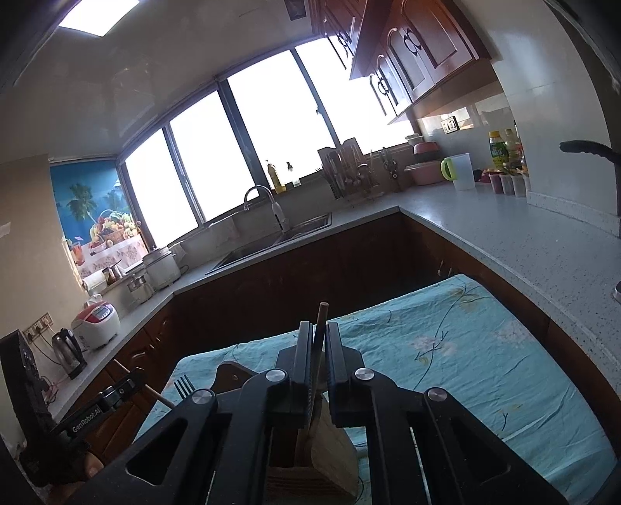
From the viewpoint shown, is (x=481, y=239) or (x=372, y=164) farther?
(x=372, y=164)

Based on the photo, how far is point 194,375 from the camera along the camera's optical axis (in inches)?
19.30

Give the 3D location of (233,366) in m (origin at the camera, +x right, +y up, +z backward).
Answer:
(-0.072, -0.087, -0.186)

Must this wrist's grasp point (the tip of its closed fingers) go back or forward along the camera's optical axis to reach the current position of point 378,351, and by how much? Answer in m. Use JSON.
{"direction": "forward", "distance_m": 0.246}

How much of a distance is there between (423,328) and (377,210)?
0.852 metres

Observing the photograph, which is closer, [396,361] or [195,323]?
[396,361]

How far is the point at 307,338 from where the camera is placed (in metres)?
0.103

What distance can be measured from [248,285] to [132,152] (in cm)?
195.8

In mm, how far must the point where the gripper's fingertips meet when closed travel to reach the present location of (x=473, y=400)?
248

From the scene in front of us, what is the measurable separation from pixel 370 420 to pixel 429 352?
31.8 cm

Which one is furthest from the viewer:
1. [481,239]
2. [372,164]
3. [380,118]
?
[380,118]

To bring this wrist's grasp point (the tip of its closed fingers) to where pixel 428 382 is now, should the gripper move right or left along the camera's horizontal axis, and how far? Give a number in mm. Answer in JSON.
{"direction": "right", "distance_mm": 154}

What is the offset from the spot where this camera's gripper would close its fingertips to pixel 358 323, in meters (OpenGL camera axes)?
(0.084, -0.076, -0.328)

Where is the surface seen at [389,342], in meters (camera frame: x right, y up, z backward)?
(0.126, -0.130, -0.384)

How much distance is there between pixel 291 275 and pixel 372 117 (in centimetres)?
134.0

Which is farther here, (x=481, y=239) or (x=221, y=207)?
(x=221, y=207)

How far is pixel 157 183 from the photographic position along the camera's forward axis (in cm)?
180.3

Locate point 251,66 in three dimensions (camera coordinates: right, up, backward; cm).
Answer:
(-53.3, 166.6, -141.5)

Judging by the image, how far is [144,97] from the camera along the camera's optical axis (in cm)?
114.5

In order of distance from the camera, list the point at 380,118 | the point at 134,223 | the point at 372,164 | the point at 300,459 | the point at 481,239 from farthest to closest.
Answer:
the point at 134,223, the point at 380,118, the point at 372,164, the point at 481,239, the point at 300,459

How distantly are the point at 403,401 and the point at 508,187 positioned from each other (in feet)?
2.951

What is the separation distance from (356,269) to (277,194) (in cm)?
82.3

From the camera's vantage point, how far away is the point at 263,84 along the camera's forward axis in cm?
148.6

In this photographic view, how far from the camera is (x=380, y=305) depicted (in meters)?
0.496

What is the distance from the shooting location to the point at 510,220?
46.4cm

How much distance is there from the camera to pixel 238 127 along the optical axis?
1615 millimetres

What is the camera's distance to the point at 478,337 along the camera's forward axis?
297mm
